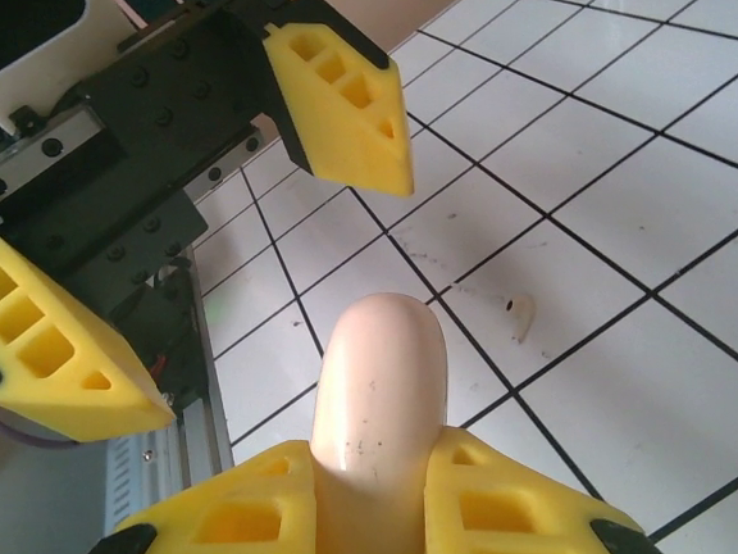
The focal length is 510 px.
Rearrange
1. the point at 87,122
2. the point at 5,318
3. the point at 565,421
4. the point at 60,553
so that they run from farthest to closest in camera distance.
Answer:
1. the point at 60,553
2. the point at 565,421
3. the point at 87,122
4. the point at 5,318

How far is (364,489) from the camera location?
0.256 feet

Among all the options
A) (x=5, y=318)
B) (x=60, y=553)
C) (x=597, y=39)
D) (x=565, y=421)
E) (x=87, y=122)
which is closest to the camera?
(x=5, y=318)

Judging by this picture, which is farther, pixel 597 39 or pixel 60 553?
pixel 597 39

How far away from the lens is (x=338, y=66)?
149 millimetres

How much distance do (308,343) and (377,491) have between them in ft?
1.134

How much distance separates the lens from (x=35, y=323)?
11.9cm

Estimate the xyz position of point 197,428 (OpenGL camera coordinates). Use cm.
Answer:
(-14.4, -12.8, -42.1)

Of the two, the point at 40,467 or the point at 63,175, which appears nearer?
the point at 63,175

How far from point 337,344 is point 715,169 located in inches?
13.50

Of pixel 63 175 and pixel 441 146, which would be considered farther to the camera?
pixel 441 146

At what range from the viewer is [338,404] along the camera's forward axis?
8.3cm

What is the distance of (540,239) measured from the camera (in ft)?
1.204

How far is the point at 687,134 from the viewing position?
359 mm

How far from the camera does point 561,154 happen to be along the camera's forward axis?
40.7 centimetres

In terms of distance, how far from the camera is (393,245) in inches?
17.29

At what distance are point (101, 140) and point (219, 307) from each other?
36.8 centimetres

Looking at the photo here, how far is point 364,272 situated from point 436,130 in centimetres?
17.9

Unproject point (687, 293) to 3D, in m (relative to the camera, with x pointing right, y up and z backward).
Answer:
(0.182, -0.009, -0.291)

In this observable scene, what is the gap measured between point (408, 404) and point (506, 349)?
258 mm

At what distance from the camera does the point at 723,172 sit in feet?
1.074

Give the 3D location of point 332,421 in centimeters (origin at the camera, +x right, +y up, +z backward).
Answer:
(-0.6, -2.4, -8.2)

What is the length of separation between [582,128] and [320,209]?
0.841ft
